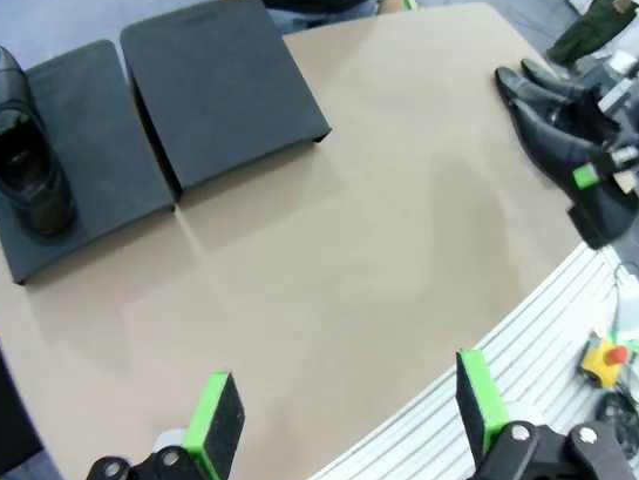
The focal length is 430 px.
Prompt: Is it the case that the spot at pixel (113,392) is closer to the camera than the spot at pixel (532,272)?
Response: Yes.

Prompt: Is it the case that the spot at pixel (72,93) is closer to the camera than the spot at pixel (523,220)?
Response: Yes.

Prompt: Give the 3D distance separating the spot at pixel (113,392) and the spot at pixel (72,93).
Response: About 35.6 centimetres.

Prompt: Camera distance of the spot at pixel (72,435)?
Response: About 39.0 centimetres.

